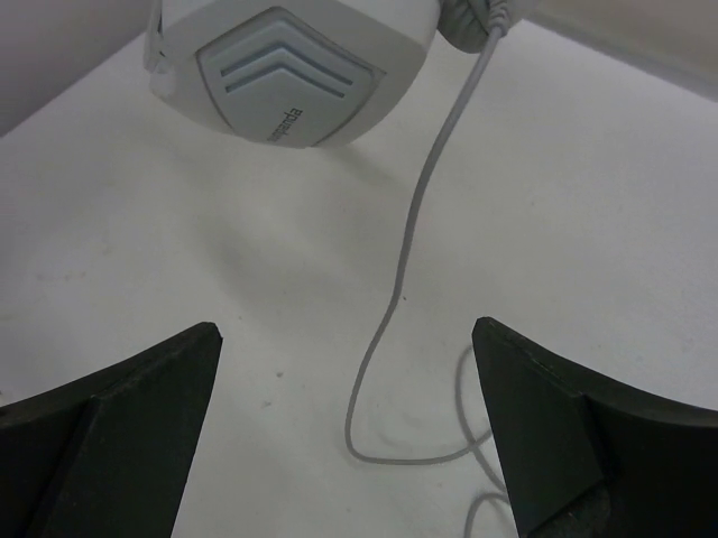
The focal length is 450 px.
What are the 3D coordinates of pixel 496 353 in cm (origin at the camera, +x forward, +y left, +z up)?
(12.7, -3.9, -2.3)

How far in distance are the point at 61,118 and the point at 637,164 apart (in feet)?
2.28

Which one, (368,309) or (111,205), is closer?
(368,309)

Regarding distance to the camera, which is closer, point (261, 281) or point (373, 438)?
point (373, 438)

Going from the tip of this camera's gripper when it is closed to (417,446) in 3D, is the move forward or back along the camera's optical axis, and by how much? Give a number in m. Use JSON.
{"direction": "forward", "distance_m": 0.201}

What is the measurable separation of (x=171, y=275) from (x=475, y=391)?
318 mm

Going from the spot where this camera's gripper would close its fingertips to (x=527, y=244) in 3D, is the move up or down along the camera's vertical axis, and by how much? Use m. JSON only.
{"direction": "up", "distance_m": 0.044}

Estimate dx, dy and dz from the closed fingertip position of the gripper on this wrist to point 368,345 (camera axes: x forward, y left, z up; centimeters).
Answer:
(24.2, -1.2, -4.5)

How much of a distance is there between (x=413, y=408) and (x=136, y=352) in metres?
0.27

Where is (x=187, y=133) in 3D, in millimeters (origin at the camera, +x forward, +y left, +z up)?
(535, 210, 168)

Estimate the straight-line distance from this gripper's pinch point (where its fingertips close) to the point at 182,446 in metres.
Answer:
0.06

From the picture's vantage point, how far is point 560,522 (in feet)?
0.29

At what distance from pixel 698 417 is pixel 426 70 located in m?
0.52

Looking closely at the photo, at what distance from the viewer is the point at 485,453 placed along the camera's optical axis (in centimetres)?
34.1

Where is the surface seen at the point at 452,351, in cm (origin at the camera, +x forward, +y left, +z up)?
(37.7, -7.8, -6.7)

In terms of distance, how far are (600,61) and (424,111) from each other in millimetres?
201

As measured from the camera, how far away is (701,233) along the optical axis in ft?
1.26

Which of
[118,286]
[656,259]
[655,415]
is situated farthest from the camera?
[118,286]

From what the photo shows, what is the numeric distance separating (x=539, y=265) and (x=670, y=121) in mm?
211

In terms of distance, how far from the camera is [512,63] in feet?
1.64

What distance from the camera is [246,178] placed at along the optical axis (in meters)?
0.49

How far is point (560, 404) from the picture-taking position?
0.283ft

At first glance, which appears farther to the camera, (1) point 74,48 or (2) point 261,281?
(1) point 74,48

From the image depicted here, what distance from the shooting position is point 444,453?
0.34 m

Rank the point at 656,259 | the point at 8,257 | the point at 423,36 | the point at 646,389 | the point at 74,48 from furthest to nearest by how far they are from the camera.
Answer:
the point at 74,48 → the point at 8,257 → the point at 656,259 → the point at 646,389 → the point at 423,36

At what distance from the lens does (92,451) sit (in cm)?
8.0

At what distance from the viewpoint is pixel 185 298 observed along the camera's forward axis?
0.44 metres
